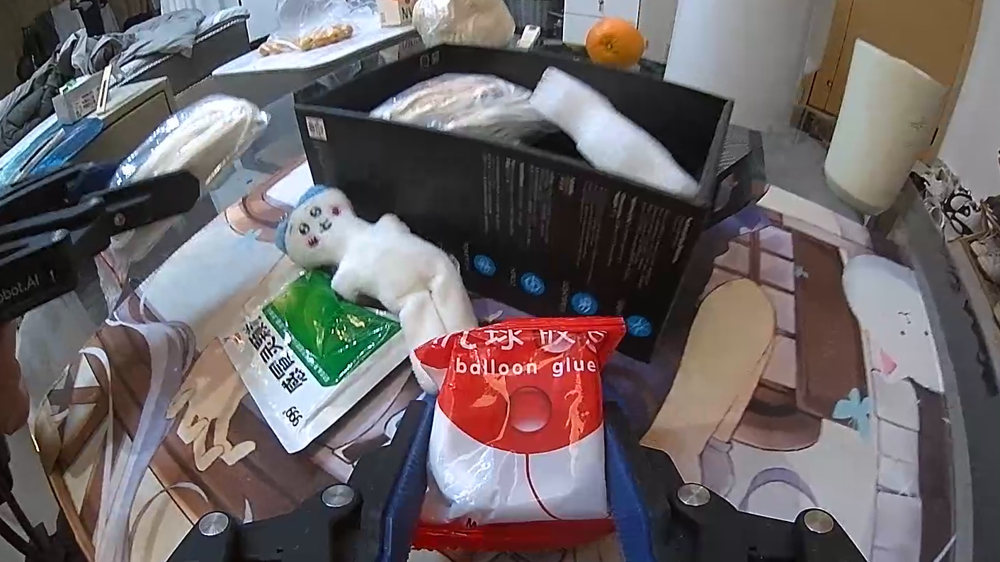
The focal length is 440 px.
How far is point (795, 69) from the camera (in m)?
0.31
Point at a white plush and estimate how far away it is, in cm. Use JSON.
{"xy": [385, 262], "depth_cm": 16.1}
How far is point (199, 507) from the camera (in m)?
0.12
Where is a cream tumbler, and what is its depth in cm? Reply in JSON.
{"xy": [873, 163], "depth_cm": 23.1}
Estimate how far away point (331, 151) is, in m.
0.17
